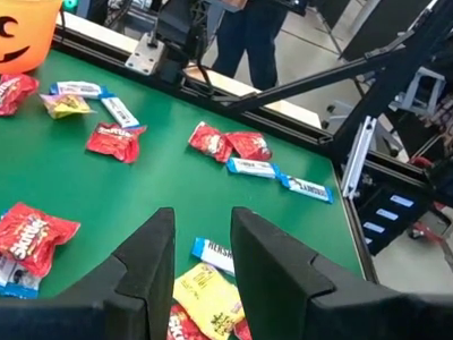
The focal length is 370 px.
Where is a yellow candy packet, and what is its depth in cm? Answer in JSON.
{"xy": [63, 105], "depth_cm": 53.2}
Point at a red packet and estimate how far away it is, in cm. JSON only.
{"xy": [1, 96], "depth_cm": 50.0}
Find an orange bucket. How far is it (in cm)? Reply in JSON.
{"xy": [14, 18], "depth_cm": 49.6}
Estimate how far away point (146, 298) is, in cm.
5.8
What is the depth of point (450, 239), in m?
2.362
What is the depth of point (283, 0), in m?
1.672
